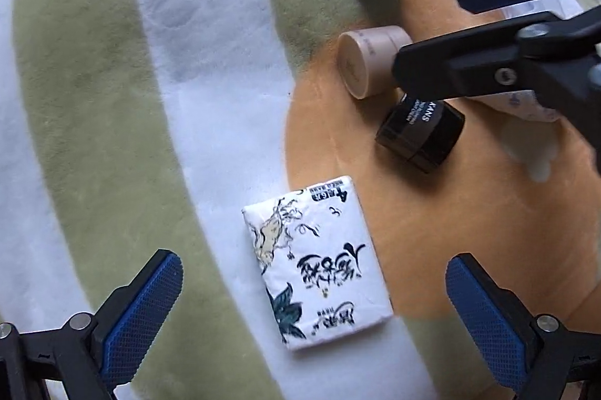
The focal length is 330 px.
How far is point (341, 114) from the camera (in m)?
0.16
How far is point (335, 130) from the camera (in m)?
0.16
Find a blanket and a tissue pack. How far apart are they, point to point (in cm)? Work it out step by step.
Blanket: at (52, 105), depth ≈ 11.6 cm
Tissue pack: at (318, 276), depth ≈ 11.9 cm
Offset across the image ≈ 14.6 cm
Depth offset = 11.9 − 11.6 = 0.3 cm
Distance = √(offset across the image² + depth offset²) = √(14.6² + 0.3²) = 14.6 cm
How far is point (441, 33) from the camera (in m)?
0.17
